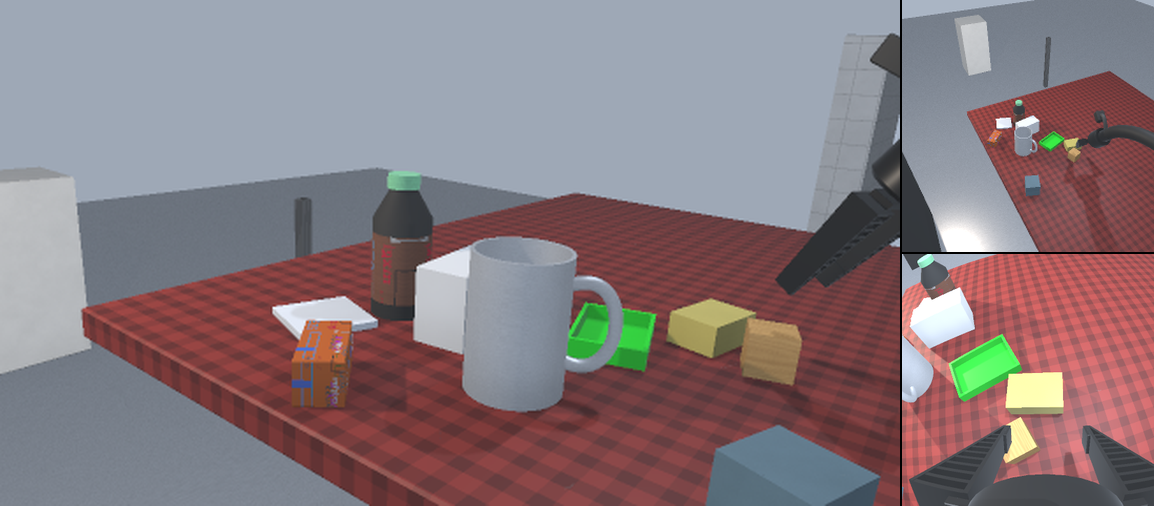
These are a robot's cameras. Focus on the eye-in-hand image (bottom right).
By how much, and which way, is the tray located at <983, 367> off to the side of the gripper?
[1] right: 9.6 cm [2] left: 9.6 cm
2
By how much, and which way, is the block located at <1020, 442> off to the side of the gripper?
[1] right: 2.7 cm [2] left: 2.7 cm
2
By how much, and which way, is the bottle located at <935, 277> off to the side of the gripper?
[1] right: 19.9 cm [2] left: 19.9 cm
2
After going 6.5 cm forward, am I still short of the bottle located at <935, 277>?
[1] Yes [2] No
1
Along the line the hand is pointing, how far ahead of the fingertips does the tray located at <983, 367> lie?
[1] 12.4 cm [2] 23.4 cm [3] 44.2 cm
1
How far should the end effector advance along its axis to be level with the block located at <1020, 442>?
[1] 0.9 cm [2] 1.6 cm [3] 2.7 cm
3
